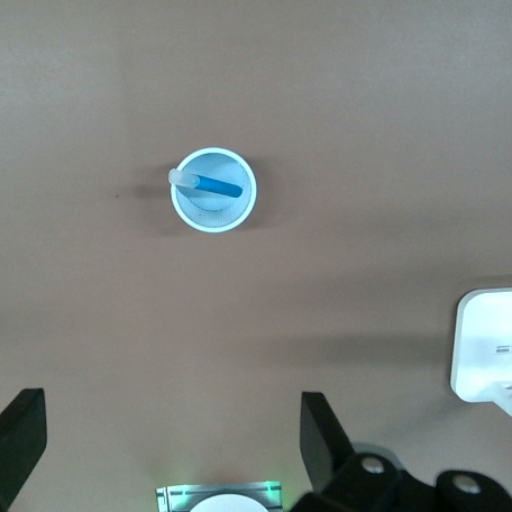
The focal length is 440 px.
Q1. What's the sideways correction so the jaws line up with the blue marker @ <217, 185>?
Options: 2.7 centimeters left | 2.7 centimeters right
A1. 2.7 centimeters right

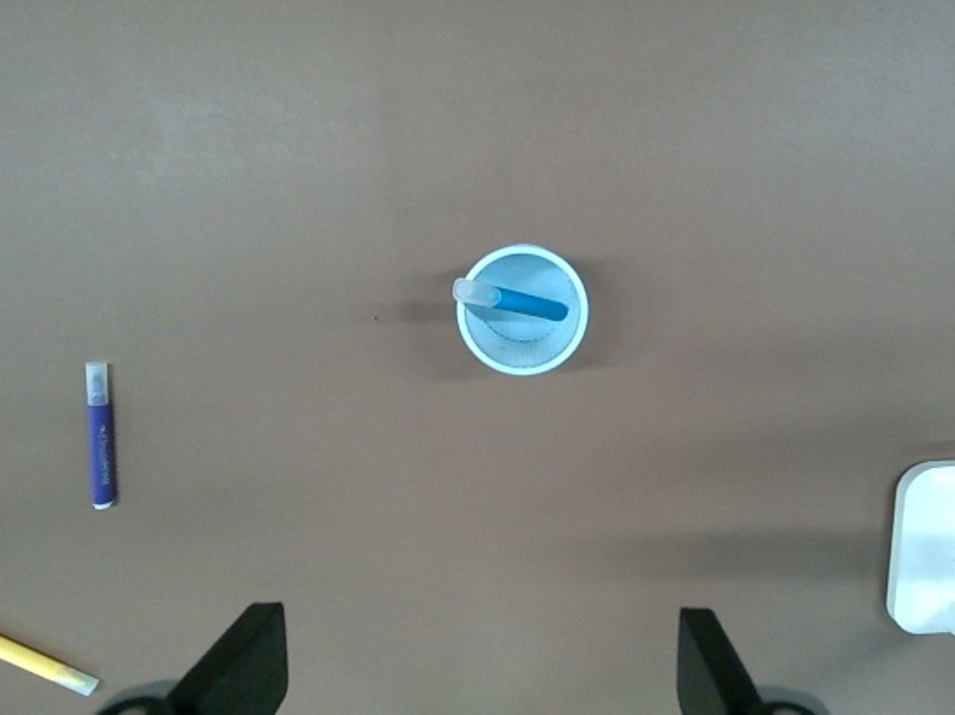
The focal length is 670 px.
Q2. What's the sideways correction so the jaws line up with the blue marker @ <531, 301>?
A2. 1.3 centimeters right.

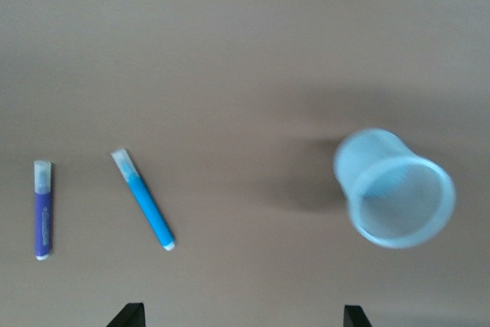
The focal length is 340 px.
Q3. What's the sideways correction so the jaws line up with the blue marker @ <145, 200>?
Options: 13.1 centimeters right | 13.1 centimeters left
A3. 13.1 centimeters left

